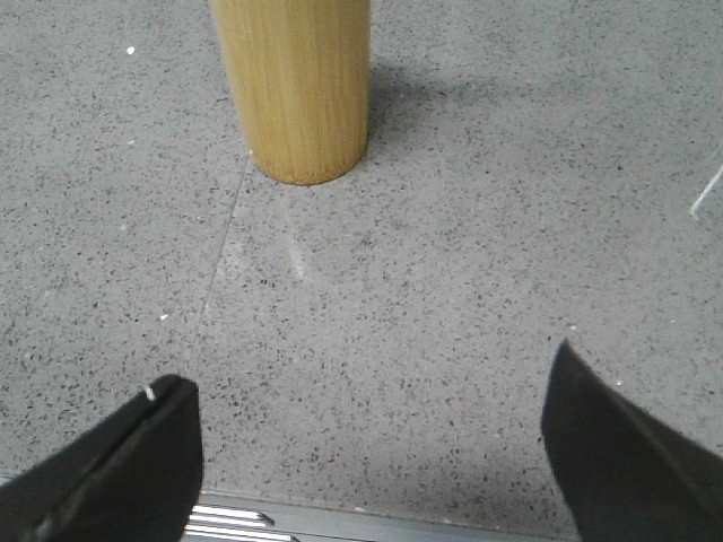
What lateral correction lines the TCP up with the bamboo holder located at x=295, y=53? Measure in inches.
That's 1.3 in to the left.
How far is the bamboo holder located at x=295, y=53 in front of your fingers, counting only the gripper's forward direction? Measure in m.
The bamboo holder located at x=295, y=53: 0.183 m.
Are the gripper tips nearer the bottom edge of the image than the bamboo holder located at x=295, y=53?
Yes.
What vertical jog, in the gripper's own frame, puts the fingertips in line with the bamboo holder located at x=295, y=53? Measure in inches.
Move the gripper 2.7 in up.
